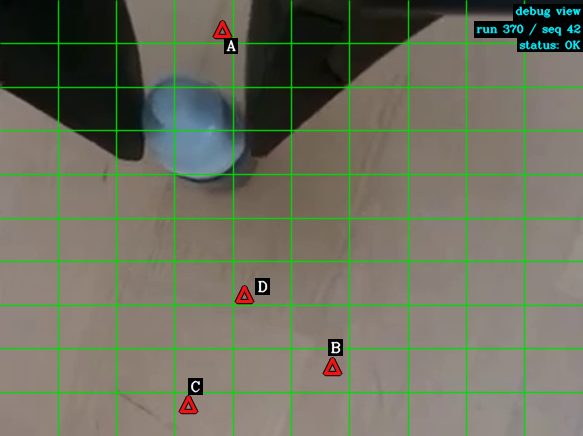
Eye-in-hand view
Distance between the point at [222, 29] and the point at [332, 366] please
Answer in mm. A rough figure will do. Roughly 83 millimeters
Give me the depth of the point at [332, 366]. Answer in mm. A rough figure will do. Roughly 134 millimeters
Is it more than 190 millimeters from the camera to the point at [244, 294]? No
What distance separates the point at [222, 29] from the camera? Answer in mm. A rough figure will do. Roughly 139 millimeters
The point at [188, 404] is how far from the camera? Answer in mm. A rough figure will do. Roughly 136 millimeters
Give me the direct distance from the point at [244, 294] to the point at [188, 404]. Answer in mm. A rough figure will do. Roughly 29 millimeters
